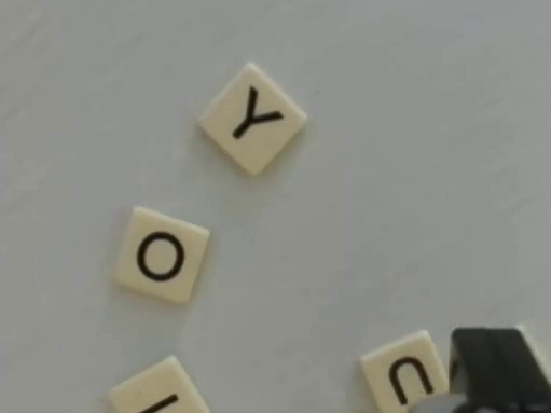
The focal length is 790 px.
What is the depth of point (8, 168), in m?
0.18
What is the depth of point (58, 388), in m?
0.19
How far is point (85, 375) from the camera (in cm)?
19.2
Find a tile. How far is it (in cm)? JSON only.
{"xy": [251, 119], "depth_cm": 17.9}
